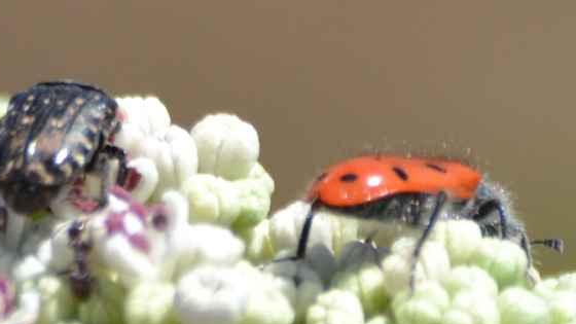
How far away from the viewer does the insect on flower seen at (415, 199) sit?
About 2.9 in
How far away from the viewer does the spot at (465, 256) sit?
About 2.6 in
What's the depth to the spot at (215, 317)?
About 2.4 in
